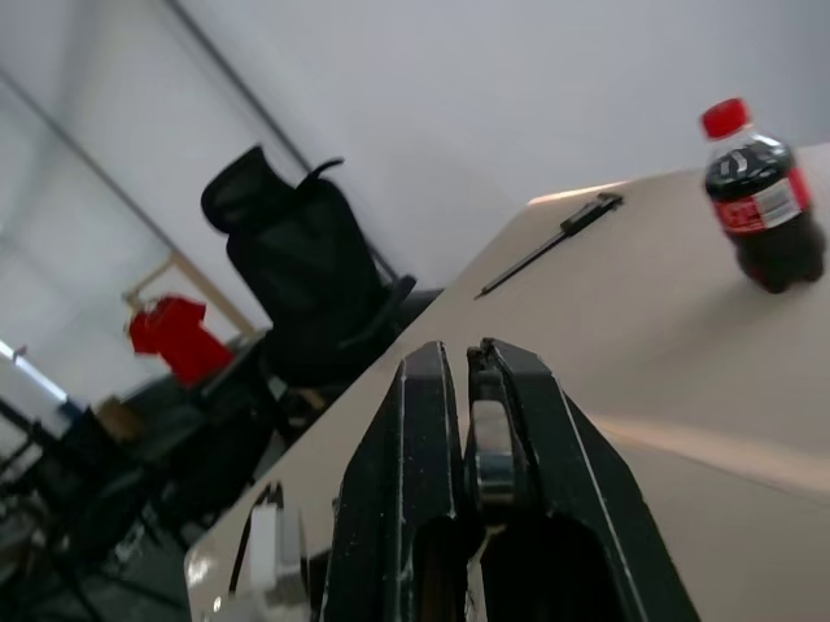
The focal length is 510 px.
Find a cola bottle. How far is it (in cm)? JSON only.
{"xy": [756, 188], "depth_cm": 34.8}
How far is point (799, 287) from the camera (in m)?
0.386
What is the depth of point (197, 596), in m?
0.580
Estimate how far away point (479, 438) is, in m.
0.065
